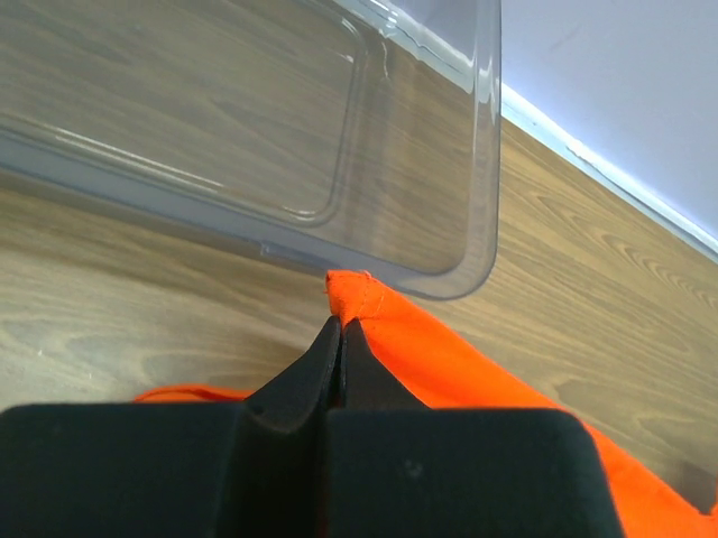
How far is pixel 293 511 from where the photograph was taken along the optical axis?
5.8 centimetres

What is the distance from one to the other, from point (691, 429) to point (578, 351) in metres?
0.167

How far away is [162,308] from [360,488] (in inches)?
9.13

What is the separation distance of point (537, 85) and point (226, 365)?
15.66 inches

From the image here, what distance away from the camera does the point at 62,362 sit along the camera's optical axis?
8.21 inches

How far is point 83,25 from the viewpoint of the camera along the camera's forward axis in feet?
0.841

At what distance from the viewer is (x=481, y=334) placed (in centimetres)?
33.4

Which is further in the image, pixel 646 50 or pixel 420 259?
pixel 646 50

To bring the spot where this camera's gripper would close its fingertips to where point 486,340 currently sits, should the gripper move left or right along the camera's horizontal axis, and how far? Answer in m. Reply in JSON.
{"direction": "right", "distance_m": 0.101}

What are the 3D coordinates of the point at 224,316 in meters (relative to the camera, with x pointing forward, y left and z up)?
(0.250, 0.078, -0.024)

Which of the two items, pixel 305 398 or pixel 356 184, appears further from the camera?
pixel 356 184

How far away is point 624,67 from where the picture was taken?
15.75 inches

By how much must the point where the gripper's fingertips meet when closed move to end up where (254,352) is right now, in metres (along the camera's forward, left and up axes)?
(0.102, 0.056, -0.028)

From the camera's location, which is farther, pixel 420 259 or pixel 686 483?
pixel 686 483

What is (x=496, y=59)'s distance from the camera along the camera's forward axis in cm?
41.5

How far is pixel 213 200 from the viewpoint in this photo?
0.265 meters

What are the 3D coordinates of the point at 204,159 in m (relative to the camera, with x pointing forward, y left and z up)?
(0.269, 0.097, 0.071)

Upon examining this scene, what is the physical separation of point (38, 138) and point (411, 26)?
0.311 metres

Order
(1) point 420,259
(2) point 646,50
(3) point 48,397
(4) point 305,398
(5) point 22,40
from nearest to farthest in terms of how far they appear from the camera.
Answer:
1. (4) point 305,398
2. (3) point 48,397
3. (5) point 22,40
4. (1) point 420,259
5. (2) point 646,50

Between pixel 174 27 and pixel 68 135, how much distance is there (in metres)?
0.104

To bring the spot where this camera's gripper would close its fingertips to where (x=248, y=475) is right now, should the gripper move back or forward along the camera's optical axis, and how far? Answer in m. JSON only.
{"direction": "back", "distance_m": 0.110}

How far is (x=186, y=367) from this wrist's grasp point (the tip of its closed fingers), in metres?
0.126

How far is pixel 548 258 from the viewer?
0.395 metres

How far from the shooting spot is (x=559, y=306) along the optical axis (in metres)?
0.384

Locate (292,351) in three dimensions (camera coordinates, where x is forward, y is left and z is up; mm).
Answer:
(263, 42, -45)

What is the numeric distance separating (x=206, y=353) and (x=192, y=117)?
147 millimetres

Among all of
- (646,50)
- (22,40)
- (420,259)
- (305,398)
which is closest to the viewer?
(305,398)
